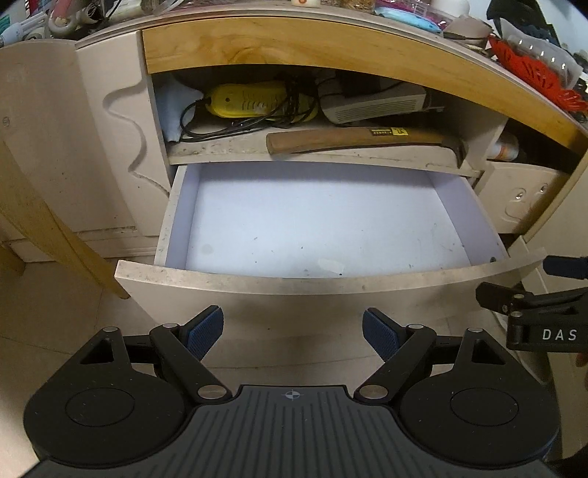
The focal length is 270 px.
Pixel x=214, y=281 is at a depth of 19.9 cm.
Of pixel x=411, y=94 and pixel x=370, y=299, the more distant from the viewpoint is pixel x=411, y=94.
distance from pixel x=370, y=299 to pixel x=411, y=94 is roughly 28.4 cm
Of pixel x=155, y=65 and pixel x=437, y=295, the shallower in depth is pixel x=155, y=65.
The estimated depth of pixel x=454, y=180 from the camera is 38.9 cm.
The scene depth at pixel x=156, y=438 is 4.2 cm.
